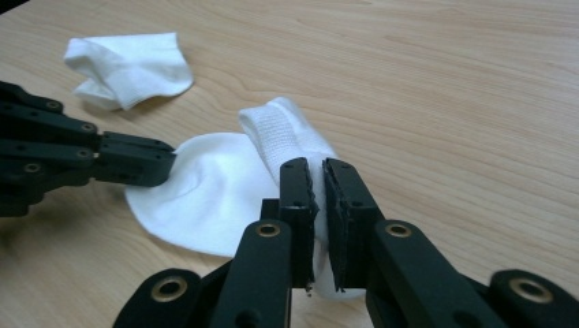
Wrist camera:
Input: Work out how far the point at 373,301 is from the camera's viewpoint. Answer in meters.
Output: I'd estimate 0.071 m.
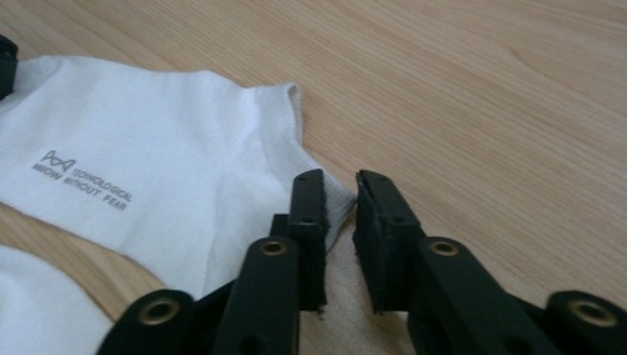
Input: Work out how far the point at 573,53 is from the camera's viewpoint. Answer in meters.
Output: I'd estimate 0.140 m.
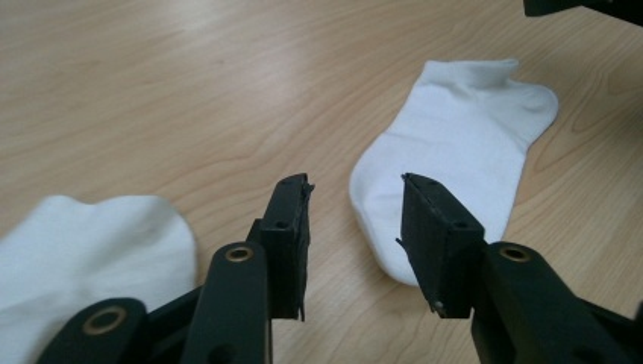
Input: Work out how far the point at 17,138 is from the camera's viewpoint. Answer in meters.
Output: I'd estimate 0.202 m.
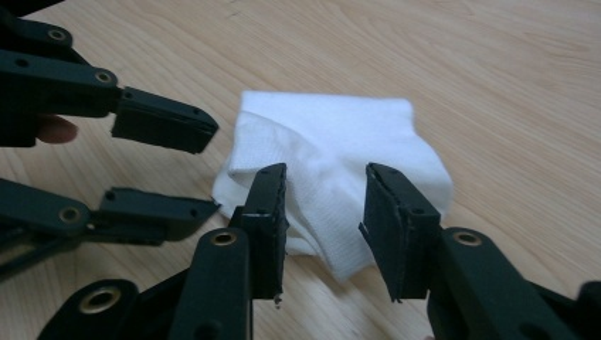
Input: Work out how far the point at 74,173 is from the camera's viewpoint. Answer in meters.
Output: I'd estimate 0.168 m.
